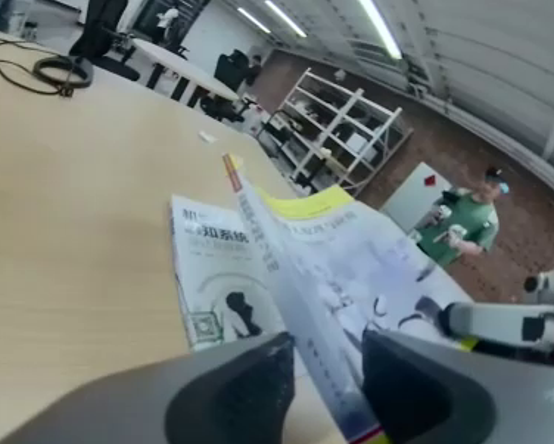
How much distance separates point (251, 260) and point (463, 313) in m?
0.23

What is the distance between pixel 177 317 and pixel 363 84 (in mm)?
5013

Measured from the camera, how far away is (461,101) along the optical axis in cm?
233.2

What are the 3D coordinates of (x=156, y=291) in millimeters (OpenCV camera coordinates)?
(-108, 60, 188)

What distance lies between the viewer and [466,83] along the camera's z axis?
194.1 cm

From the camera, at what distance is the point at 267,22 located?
4464 mm

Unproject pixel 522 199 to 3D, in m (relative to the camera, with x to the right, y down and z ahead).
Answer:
(2.897, -0.291, 1.690)

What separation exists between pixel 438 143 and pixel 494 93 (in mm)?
1079

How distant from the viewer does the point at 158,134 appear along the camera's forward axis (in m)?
0.42

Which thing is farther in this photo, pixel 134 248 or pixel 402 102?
pixel 402 102

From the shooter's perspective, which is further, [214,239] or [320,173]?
[320,173]

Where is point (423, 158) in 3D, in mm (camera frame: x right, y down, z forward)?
(2129, -967, 2774)

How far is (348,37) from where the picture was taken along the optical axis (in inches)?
122.10

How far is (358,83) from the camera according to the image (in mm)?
3971

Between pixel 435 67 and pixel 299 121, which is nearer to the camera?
pixel 435 67

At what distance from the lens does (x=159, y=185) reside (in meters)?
0.31

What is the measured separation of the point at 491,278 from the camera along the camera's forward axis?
1.85 meters

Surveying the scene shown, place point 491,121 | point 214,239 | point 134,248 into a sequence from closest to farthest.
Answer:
point 134,248, point 214,239, point 491,121

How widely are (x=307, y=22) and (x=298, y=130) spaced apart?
2415 mm

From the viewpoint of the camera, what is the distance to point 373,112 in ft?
10.62

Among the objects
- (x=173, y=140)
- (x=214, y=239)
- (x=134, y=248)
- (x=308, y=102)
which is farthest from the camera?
(x=308, y=102)

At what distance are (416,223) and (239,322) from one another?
261.4 cm

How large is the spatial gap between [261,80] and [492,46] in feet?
17.63
